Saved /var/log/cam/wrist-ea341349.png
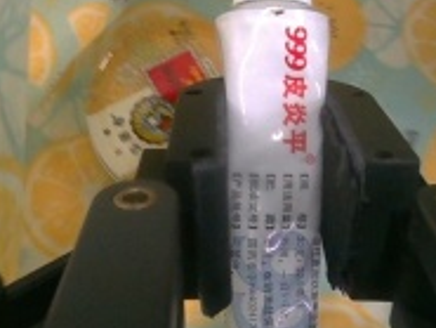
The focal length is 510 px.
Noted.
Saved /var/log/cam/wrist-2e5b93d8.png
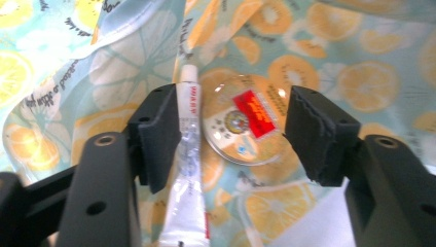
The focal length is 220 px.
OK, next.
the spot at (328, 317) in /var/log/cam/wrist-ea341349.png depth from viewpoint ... 19.4 centimetres
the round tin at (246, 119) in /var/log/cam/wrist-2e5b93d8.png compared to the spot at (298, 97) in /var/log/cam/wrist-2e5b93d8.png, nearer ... the spot at (298, 97) in /var/log/cam/wrist-2e5b93d8.png
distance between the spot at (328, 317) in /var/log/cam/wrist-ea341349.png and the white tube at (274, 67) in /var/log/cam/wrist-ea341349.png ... 13.8 centimetres
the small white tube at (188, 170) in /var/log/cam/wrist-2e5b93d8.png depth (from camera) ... 15.7 centimetres
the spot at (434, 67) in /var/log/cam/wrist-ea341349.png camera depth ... 22.0 centimetres
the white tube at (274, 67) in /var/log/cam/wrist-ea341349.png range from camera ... 8.3 centimetres
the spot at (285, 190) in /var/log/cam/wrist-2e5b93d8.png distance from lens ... 17.3 centimetres
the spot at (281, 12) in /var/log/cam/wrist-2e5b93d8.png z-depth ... 22.8 centimetres
